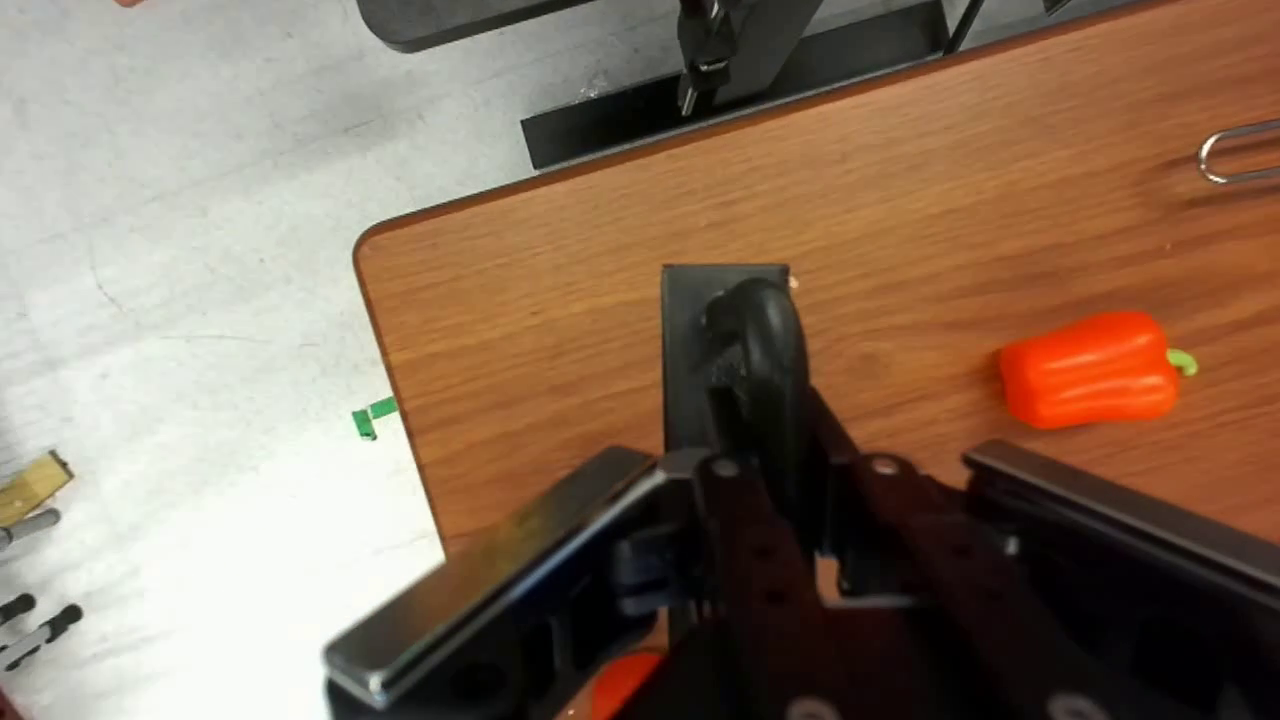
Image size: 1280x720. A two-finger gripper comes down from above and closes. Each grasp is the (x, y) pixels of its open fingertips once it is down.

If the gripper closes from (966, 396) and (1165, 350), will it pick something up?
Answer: Yes

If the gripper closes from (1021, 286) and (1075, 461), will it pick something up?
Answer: Yes

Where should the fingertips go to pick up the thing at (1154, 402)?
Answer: [[1056, 294], [1073, 438]]

